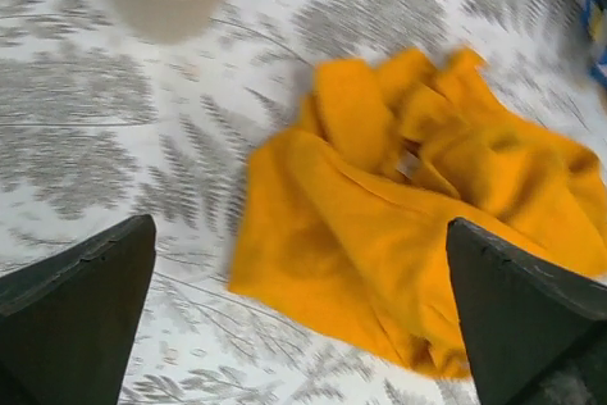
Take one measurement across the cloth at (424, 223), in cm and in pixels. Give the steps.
Physical size ≈ 20.9 cm
Edge pixels: (338, 338), (509, 112)
Apparent size = sqrt((509 - 338)^2 + (338 - 112)^2) = 283 px
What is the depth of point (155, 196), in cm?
30.8
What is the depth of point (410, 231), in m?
0.270
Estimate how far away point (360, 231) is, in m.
0.276
